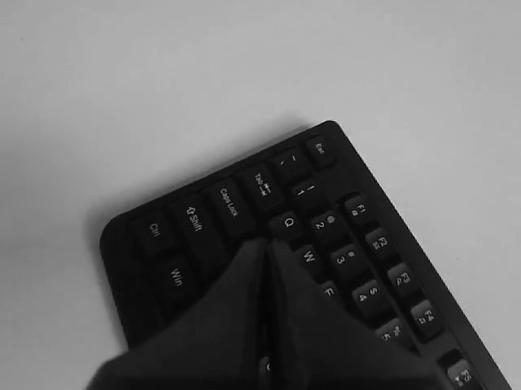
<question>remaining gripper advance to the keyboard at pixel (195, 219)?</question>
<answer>About 76 mm</answer>
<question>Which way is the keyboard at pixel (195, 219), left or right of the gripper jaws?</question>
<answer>Left</answer>
